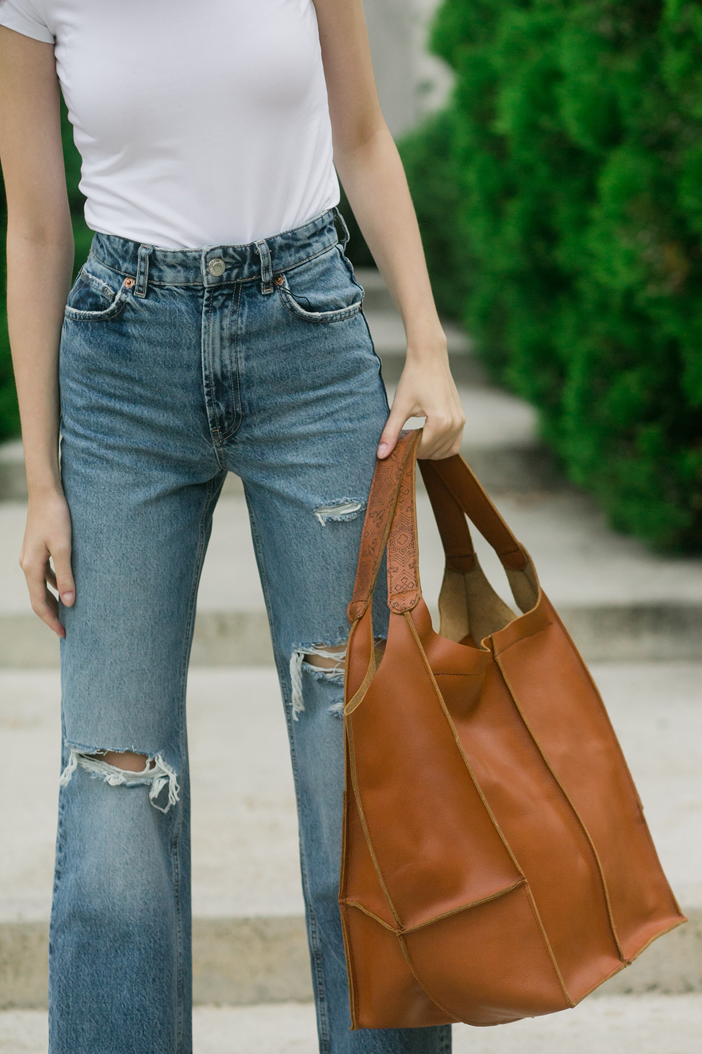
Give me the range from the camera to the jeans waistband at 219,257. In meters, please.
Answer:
Approximately 1.653 m
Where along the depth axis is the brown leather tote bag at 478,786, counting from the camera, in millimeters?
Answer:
Approximately 1624 mm
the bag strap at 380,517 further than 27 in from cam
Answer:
Yep
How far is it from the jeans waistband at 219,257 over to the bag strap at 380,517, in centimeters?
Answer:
Approximately 32.0 cm
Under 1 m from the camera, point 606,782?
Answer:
Nope
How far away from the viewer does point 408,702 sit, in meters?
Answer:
Approximately 1.636 m
